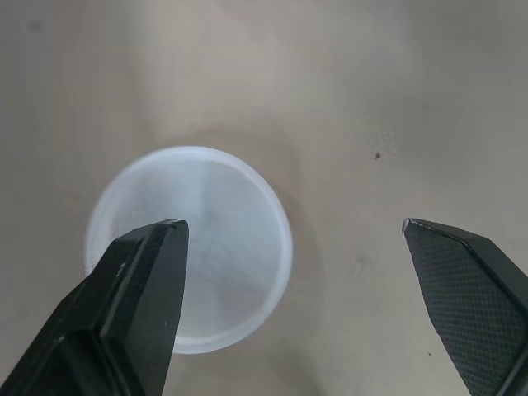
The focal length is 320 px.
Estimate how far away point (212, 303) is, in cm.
10.7
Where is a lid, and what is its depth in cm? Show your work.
Location: (206, 247)
Endpoints: (117, 176), (271, 311)
Apparent size = √((271 - 117)² + (311 - 176)²) = 205 px
Physical size ≈ 6.9 cm
Distance from the camera = focal length × physical size / apparent size = 320 × 6.9 / 205 = 10.8 cm
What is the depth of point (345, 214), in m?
0.114
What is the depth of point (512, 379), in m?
0.060
